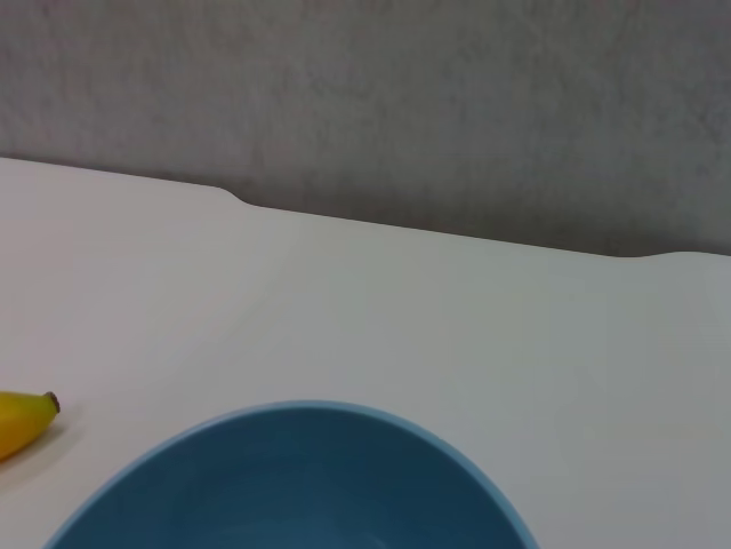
depth check: the spot at (288, 87) beyond the spot at (587, 81)? Yes
Could you figure out which of the spot at (59, 120) and the spot at (499, 207) is farther away? The spot at (59, 120)
Of the spot at (278, 262) and the spot at (105, 63), which lies nearer to the camera? The spot at (278, 262)
Based on this photo, what's the distance between the spot at (59, 120) and the spot at (499, 207)? Measure in mm. 444 millimeters
Looking at this photo, what's the depth of the spot at (78, 256)? Measure in mm. 547 millimeters
From the spot at (587, 81), how far is the spot at (278, 262)? Measure in mm. 259 millimeters
